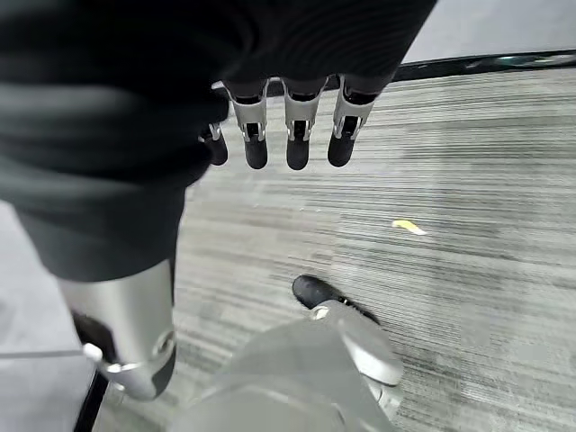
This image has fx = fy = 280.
Let me know the depth of the surface at <313, 65>. [cm] Leave out the unit.
=> 7.4
is the camera less than 200cm away from the surface at <429, 209>
=> yep
From the surface at <429, 209>, how far is the surface at <304, 85>, in cm? Leave out the unit.
=> 59.8
